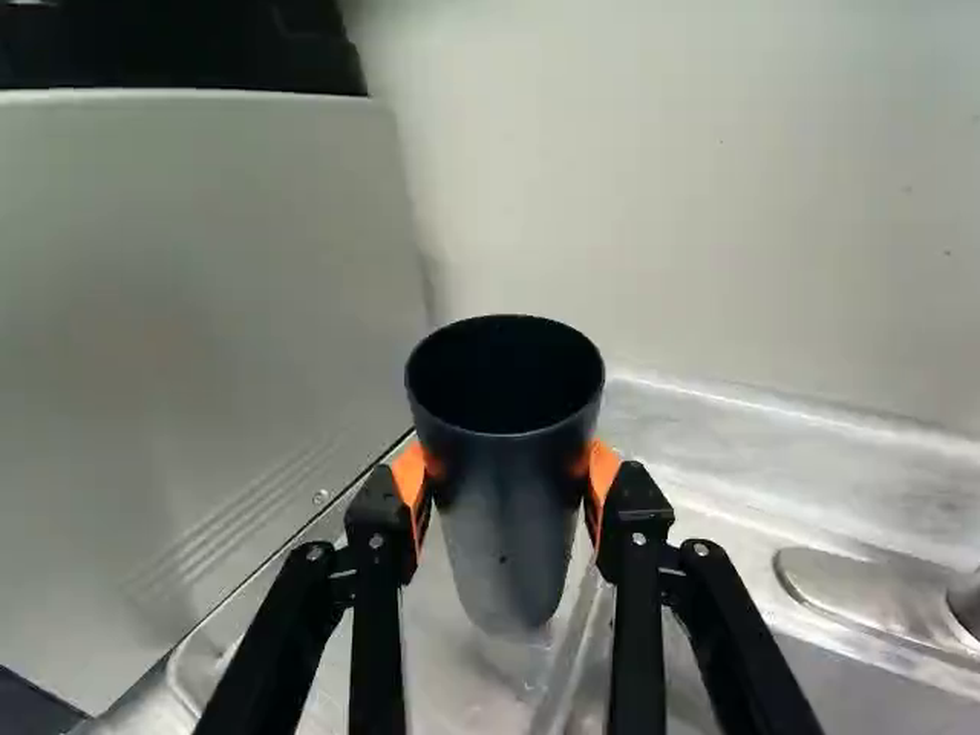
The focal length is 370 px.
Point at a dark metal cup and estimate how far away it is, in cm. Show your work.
Pixel: (506, 389)
Opposite edges: (505, 316), (505, 631)
Size in pixels = 631 - 316 = 315 px
True size ≈ 16.4 cm
Depth = focal length * true size / size in pixels = 370 * 16.4 / 315 = 19.3 cm
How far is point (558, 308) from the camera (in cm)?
38.6
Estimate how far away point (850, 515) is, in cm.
31.5
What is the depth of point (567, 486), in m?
0.14
